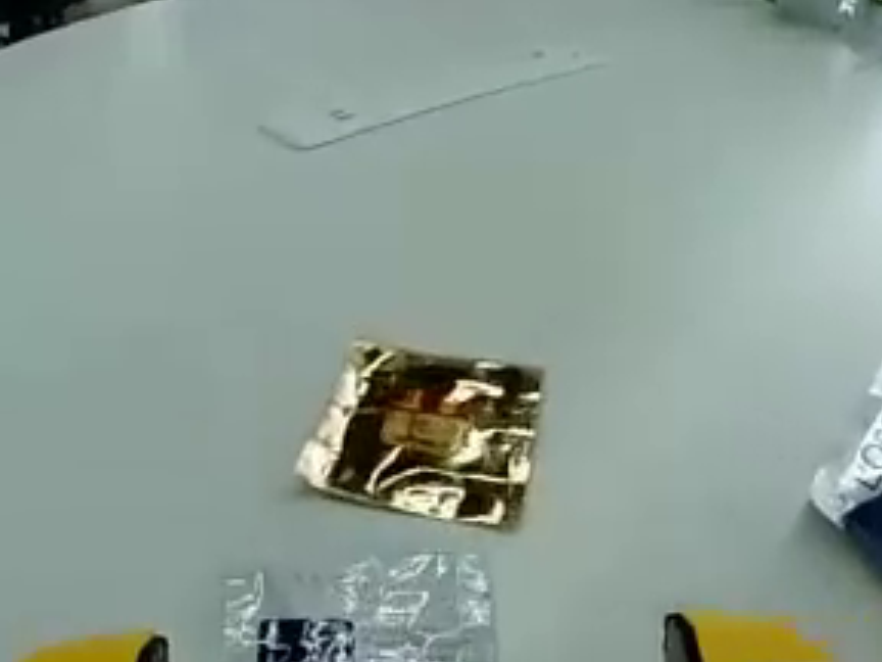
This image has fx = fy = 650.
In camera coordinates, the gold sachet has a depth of 7 inches.
